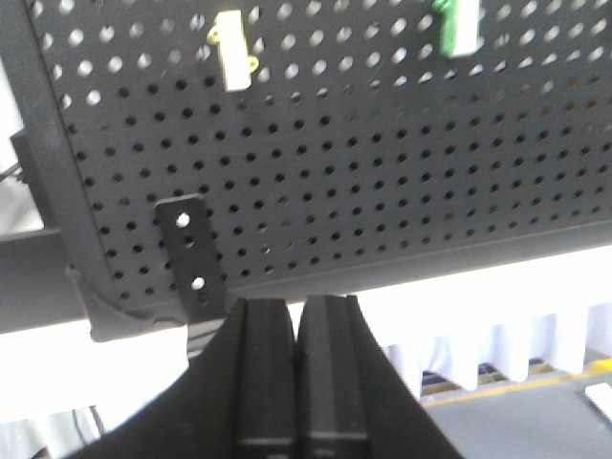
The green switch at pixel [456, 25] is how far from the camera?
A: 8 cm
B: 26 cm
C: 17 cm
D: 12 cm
B: 26 cm
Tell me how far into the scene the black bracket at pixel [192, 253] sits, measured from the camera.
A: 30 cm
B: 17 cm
A: 30 cm
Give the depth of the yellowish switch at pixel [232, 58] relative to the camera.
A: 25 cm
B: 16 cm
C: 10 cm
A: 25 cm
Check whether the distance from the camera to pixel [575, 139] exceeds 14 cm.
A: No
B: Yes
B: Yes
